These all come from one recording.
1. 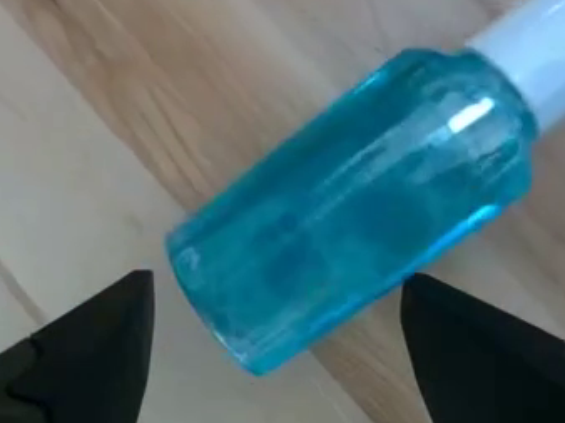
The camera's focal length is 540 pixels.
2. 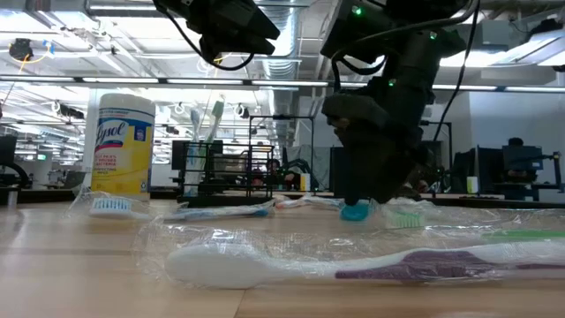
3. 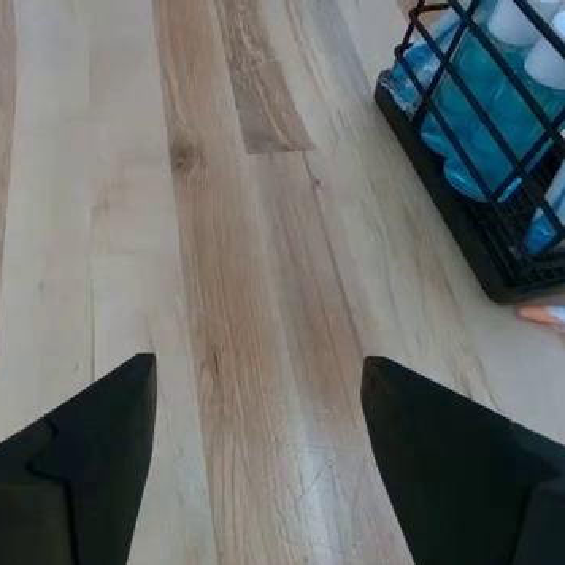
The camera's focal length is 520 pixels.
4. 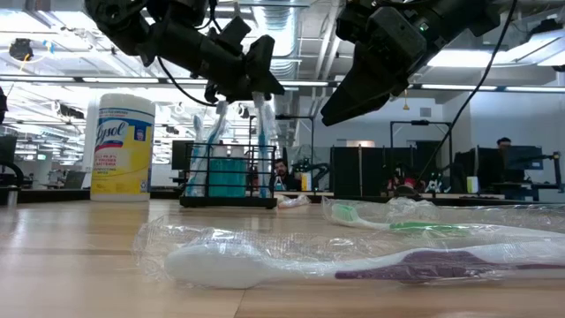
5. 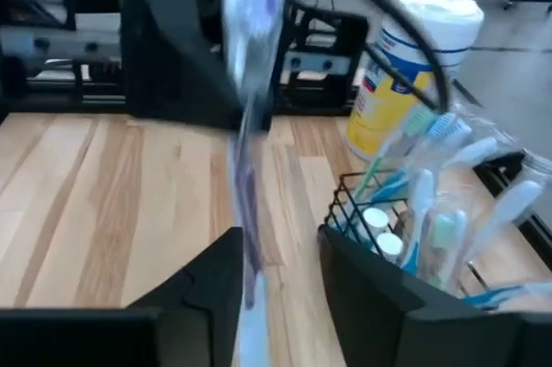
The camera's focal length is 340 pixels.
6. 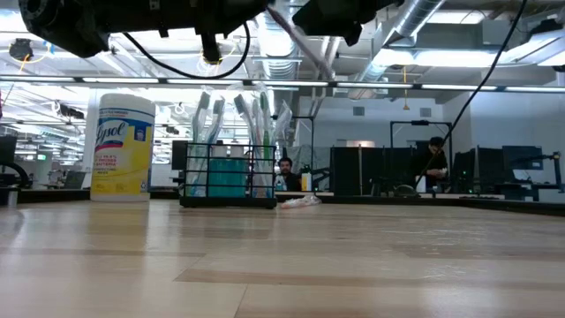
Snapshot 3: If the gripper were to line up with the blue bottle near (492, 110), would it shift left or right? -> Right.
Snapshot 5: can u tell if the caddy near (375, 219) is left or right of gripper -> Right.
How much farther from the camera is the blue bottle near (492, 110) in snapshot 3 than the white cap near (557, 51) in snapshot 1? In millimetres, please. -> 130 millimeters.
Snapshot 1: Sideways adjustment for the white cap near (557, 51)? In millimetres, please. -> Right 51 millimeters.
